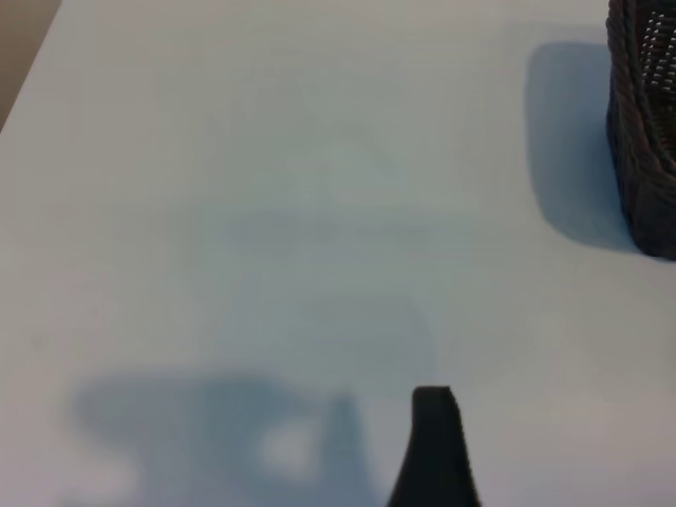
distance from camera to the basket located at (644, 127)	28.6 cm
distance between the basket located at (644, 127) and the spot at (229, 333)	24.2 cm
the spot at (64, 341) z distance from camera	28.4 cm
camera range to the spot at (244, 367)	28.0 cm
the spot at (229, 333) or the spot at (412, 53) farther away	the spot at (412, 53)
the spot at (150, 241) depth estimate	31.9 cm
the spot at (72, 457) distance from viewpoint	25.4 cm
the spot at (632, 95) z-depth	28.9 cm
